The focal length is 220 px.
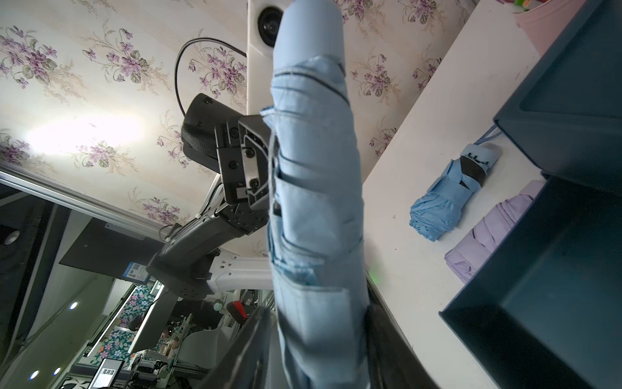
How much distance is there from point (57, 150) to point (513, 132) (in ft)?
2.960

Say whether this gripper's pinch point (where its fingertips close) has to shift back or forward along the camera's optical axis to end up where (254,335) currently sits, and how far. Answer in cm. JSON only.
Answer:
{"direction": "back", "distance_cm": 2.0}

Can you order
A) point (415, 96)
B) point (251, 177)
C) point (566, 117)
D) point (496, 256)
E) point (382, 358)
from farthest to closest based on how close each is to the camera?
point (415, 96) > point (496, 256) > point (251, 177) > point (566, 117) > point (382, 358)

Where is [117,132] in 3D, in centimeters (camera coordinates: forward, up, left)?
(57.7, 15.0, 51.9)

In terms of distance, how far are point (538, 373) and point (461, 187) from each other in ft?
0.780

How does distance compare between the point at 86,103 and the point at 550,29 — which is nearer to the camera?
the point at 550,29

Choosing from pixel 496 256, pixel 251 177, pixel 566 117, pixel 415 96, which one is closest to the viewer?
pixel 566 117

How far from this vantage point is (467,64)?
20.46 inches

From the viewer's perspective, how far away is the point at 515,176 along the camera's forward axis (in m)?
0.329

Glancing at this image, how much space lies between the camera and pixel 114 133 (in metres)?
0.576

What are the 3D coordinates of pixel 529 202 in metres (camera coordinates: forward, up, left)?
(0.273, -0.010, -0.272)

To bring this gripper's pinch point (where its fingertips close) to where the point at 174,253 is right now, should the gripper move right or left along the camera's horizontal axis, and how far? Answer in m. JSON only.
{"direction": "left", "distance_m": 0.228}

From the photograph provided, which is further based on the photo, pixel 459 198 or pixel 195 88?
pixel 195 88

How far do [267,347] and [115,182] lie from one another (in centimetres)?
75.1

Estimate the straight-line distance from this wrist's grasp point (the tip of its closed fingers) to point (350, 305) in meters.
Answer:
0.025

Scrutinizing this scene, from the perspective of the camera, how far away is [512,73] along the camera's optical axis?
0.406 m

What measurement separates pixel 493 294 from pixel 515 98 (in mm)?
179

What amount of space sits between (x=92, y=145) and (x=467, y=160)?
871 millimetres

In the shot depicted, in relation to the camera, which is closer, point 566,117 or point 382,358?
point 382,358

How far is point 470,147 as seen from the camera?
1.248 ft

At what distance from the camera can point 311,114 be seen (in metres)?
0.074

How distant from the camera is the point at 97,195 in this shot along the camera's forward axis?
61.2 cm

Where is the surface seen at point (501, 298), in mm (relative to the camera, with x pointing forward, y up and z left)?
(224, -101, -194)

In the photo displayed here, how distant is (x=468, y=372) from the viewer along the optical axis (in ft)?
0.909

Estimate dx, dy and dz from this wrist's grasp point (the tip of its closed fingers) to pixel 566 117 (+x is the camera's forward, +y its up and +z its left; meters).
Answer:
(0.018, 0.088, -0.132)

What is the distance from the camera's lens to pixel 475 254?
293mm
